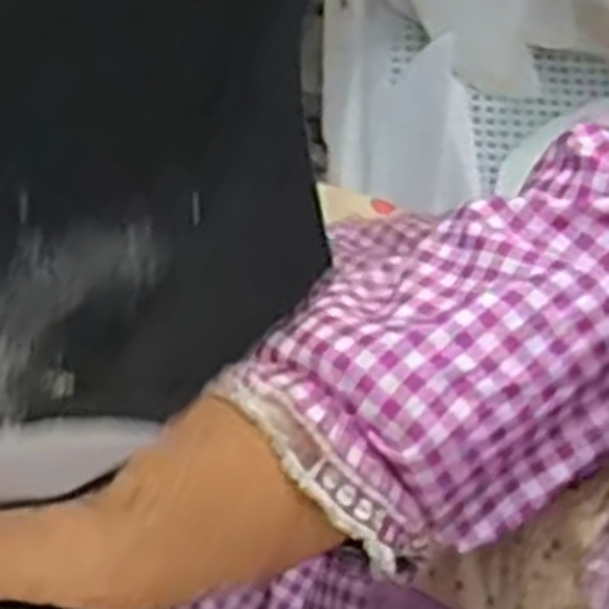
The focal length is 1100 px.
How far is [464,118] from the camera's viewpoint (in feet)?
3.27

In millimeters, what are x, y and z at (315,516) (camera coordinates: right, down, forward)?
(2, 54, 297)

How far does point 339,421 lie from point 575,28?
2.520ft

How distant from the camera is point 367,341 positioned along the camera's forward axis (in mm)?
308

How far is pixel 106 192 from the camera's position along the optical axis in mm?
199

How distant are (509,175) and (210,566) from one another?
0.76 meters

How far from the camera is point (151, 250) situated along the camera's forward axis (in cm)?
20.8

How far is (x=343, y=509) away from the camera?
0.30 meters

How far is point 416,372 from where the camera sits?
30.0 centimetres

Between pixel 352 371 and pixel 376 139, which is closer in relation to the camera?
pixel 352 371

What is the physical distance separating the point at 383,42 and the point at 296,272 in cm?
80.1

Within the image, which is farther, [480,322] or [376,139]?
[376,139]

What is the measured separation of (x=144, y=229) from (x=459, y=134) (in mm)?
825

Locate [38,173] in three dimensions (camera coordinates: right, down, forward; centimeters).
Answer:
(-4.8, -2.4, 19.6)

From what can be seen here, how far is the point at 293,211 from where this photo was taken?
0.683ft

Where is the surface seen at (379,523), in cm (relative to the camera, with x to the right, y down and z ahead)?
(1.9, 5.6, 30.0)

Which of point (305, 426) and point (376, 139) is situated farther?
point (376, 139)

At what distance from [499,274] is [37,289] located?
0.512 feet

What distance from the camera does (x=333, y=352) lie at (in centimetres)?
30.7

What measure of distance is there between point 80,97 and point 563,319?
168mm

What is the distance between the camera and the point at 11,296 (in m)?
0.21
